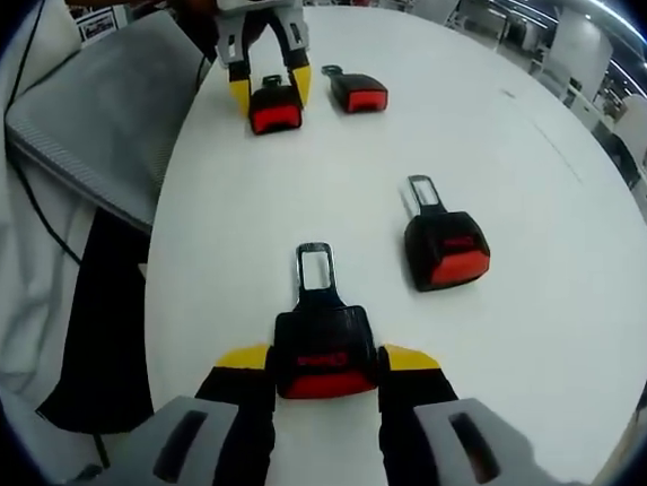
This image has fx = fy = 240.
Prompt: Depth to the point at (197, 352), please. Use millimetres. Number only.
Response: 125

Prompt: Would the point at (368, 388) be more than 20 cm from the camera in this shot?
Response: no

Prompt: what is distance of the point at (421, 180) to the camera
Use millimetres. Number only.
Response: 190

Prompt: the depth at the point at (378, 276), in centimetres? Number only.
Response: 15.5

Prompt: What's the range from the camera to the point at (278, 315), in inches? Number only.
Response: 5.1

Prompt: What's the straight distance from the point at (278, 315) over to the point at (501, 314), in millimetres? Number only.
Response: 164

